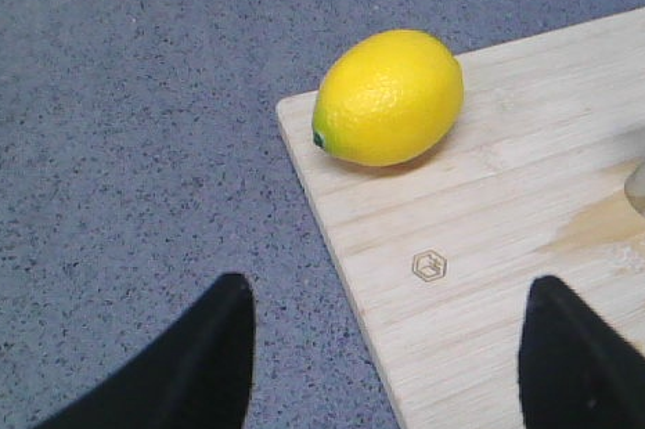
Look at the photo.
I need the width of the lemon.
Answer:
71 mm
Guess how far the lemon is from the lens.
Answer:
332 mm
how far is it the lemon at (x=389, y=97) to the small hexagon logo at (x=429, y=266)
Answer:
84 mm
